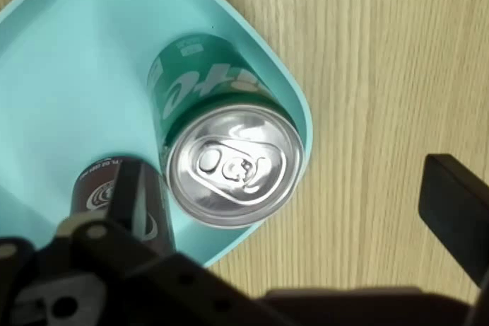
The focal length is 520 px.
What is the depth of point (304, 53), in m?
0.299
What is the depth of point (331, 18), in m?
0.292
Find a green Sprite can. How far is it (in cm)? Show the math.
Location: (227, 133)
Edge pixels: (163, 166), (272, 95)
Size in the image = √((272 − 163)² + (166 − 95)²) = 130 px
Real size ≈ 5.0 cm
Distance = focal length × real size / size in the image = 520 × 5.0 / 130 = 20.0 cm
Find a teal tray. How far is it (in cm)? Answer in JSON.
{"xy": [38, 108], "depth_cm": 29.1}
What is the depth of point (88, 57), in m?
0.282
